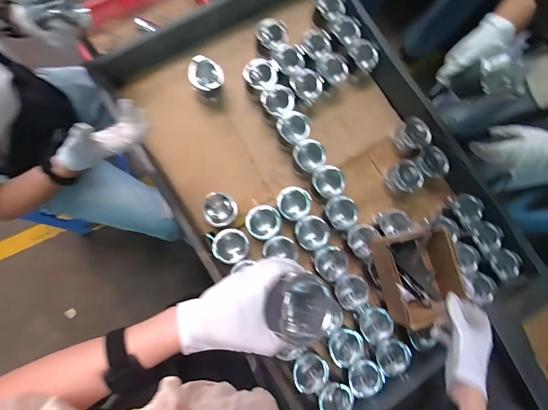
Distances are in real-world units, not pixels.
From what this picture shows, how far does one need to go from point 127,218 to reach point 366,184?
69.0 centimetres

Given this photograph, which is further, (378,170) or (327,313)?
(378,170)

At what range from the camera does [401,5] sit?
1229 mm

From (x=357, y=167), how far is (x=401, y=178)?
119mm

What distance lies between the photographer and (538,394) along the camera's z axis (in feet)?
3.788

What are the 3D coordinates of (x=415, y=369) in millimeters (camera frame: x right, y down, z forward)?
(328, 382, 693)

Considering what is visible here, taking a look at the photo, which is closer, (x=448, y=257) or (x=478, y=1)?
(x=448, y=257)

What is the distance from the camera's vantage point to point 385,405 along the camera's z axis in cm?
71.1

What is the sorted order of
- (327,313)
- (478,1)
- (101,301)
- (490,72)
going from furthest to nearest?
(101,301), (478,1), (490,72), (327,313)

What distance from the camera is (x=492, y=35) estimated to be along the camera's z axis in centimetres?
48.5

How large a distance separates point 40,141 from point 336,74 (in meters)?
0.742

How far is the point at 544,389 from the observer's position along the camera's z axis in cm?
114.7

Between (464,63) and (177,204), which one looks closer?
(464,63)

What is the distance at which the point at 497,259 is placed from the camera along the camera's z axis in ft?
2.529

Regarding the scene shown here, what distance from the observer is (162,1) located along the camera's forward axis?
135.4 centimetres

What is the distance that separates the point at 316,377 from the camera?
696 mm

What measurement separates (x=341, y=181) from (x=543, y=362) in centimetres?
116.8

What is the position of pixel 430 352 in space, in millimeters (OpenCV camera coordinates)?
(350, 331, 669)

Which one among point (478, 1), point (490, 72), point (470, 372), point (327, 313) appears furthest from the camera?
point (478, 1)

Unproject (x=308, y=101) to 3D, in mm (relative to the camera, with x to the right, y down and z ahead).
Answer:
(92, -278, 790)

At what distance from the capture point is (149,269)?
1286 millimetres

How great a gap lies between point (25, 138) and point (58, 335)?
98.8 cm

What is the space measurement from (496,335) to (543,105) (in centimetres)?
104.4
